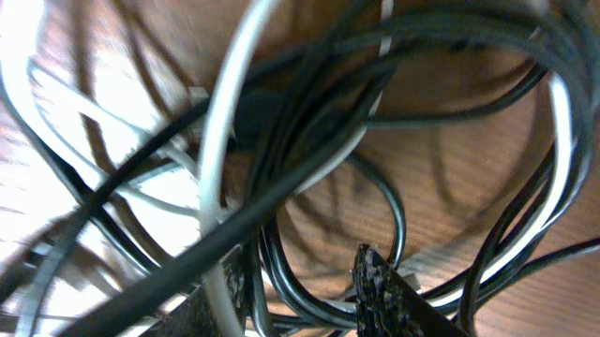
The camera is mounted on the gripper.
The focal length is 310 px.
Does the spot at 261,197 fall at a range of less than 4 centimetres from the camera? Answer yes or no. No.
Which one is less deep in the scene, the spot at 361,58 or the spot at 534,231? The spot at 361,58.
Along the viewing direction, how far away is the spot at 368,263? 7.9 centimetres.
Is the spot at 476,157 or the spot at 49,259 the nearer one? The spot at 49,259.
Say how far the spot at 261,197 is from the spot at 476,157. 9.4 centimetres.
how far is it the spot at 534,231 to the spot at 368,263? 9.2 centimetres.
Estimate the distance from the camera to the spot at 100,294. 11.1 centimetres.
